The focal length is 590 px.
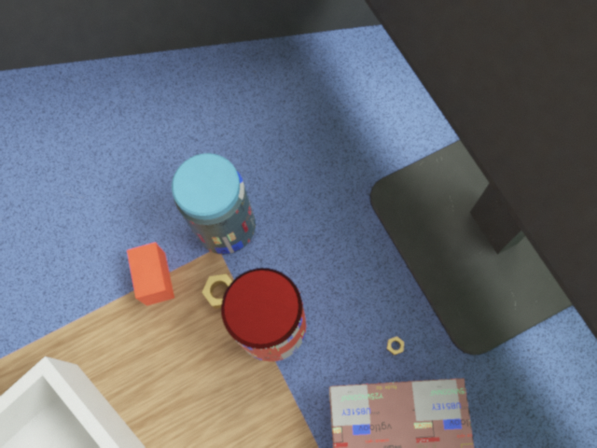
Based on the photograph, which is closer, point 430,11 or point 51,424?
point 430,11

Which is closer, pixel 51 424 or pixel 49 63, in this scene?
pixel 51 424

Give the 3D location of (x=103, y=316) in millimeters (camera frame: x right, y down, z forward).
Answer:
(-213, 101, 641)

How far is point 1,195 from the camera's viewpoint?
695 mm

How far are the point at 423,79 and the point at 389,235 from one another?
172 millimetres

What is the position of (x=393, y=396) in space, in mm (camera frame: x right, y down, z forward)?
(86, 156, 534)

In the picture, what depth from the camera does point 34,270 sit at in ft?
2.176

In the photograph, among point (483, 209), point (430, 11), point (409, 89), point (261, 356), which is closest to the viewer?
point (430, 11)

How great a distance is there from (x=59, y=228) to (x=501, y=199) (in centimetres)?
48.4

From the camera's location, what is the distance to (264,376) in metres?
0.613

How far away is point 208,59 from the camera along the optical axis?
0.745 metres

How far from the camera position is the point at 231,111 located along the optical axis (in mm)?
719

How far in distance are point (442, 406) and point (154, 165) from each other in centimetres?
41.7

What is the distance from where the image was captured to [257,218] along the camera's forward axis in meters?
0.672

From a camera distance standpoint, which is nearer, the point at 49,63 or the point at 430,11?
the point at 430,11

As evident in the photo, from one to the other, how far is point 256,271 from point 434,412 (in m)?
0.204

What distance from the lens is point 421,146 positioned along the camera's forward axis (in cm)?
69.3

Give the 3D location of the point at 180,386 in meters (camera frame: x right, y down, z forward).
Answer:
(-0.123, 0.170, 0.613)

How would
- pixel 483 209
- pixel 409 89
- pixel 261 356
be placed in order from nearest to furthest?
pixel 261 356
pixel 483 209
pixel 409 89

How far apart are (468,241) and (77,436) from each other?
1.499 ft

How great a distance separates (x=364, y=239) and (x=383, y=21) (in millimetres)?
232

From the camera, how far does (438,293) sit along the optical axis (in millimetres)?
624

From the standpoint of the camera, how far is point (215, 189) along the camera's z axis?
547 mm
